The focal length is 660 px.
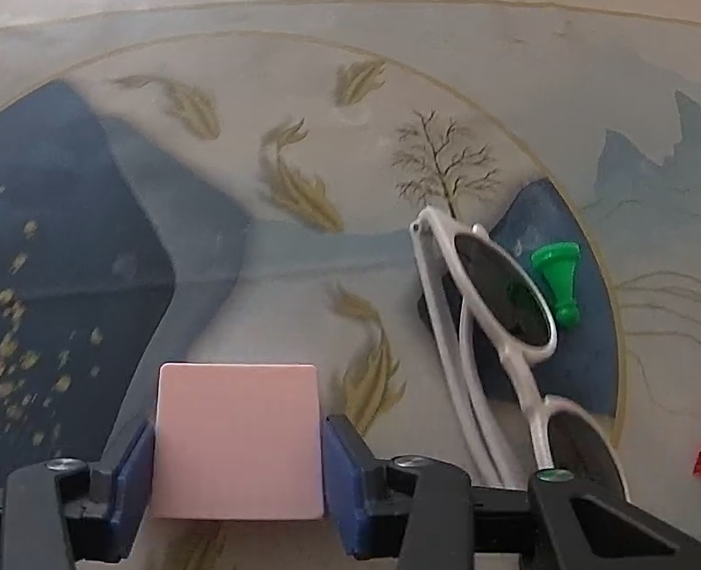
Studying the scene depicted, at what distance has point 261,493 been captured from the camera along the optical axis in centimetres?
14.4

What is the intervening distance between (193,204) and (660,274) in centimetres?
17.0

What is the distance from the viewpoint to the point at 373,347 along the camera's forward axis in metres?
0.193

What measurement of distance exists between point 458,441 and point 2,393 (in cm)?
13.0

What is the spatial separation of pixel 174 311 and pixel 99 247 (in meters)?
0.034

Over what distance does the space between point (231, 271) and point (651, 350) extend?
0.468 ft

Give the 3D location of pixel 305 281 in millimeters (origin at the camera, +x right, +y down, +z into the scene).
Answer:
(-14, -1, 202)

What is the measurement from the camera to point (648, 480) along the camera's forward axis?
183 mm

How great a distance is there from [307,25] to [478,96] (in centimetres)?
8.0

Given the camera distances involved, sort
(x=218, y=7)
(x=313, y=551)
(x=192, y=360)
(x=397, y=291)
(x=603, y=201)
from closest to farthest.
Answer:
1. (x=313, y=551)
2. (x=192, y=360)
3. (x=397, y=291)
4. (x=603, y=201)
5. (x=218, y=7)

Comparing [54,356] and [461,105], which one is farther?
[461,105]

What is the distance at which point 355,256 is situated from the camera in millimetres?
210

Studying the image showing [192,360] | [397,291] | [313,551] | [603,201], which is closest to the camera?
[313,551]

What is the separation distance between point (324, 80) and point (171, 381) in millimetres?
148

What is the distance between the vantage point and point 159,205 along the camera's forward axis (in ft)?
0.686

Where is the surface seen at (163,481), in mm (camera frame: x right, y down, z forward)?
(-41, 45, 141)

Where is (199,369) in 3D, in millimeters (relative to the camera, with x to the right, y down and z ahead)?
(-36, 21, 156)

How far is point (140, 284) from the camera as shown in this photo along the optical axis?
0.193 meters

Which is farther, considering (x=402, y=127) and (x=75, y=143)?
(x=402, y=127)

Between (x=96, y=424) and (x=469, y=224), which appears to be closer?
(x=96, y=424)

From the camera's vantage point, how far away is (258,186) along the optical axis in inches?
8.64

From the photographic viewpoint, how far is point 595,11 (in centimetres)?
32.0

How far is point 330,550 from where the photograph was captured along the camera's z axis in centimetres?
16.0
